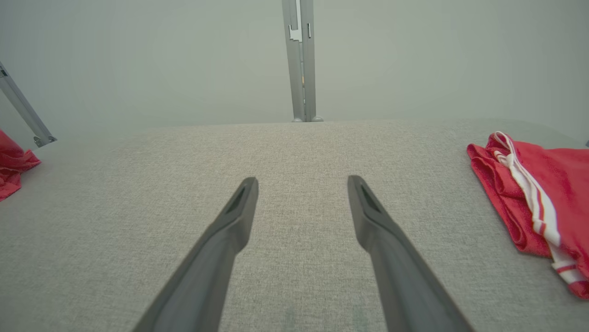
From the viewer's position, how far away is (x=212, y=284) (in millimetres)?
63

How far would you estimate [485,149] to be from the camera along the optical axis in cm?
28.6

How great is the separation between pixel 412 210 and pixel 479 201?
0.240 feet

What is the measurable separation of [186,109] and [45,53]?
18.94 inches

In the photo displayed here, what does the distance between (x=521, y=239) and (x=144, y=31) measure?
2.914 feet

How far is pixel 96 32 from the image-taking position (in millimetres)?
645

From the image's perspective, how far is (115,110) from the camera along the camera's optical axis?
31.06 inches

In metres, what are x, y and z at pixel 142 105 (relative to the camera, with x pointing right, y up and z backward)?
(-0.521, 0.205, -0.771)

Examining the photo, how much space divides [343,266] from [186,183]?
21.2cm

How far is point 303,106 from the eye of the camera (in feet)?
2.391

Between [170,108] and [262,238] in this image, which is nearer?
[262,238]

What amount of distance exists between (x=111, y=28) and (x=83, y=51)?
0.464ft

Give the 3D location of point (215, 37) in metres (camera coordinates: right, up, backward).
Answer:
(-0.218, 0.358, -0.626)

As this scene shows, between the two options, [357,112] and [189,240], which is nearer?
[189,240]

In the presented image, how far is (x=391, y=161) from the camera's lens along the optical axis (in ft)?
0.956

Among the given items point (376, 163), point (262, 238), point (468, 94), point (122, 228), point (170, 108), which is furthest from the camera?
point (170, 108)

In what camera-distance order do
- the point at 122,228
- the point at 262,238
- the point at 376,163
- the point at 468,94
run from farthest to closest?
the point at 468,94 > the point at 376,163 > the point at 122,228 > the point at 262,238

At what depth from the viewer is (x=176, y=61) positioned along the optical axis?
676 mm

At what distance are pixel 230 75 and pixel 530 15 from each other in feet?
2.651

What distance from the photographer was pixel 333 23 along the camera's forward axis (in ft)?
1.925

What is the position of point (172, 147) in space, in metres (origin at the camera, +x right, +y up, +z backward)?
(-0.201, 0.029, -0.374)

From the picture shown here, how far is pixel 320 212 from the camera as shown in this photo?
0.753 feet

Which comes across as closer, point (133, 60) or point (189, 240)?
point (189, 240)
